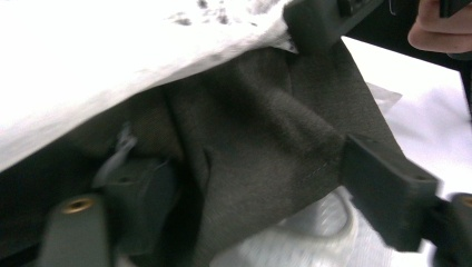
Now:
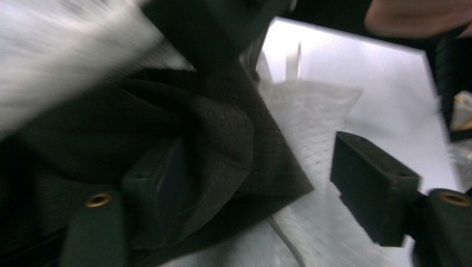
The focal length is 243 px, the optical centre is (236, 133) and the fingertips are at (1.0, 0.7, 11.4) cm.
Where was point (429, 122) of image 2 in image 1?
[458, 131]
